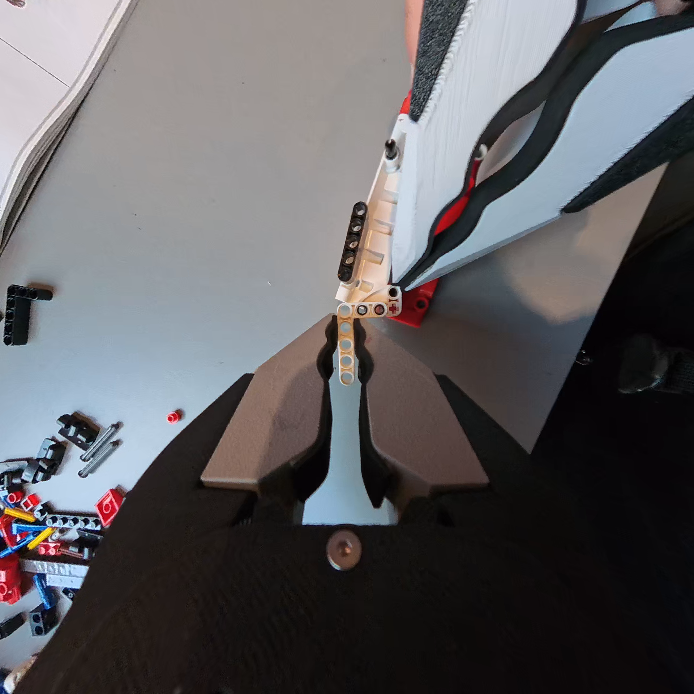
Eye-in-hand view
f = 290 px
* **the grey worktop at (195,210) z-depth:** 18 cm
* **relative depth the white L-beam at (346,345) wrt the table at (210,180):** -3 cm
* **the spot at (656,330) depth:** 15 cm
